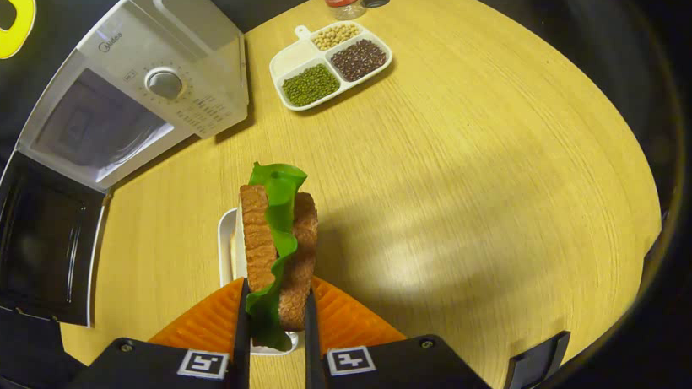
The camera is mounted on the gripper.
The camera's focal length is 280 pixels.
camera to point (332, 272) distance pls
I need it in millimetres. 231
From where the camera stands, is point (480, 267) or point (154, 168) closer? point (480, 267)
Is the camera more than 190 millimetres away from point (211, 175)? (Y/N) Y
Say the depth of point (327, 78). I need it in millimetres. 305
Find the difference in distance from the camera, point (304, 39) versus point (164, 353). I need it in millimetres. 293
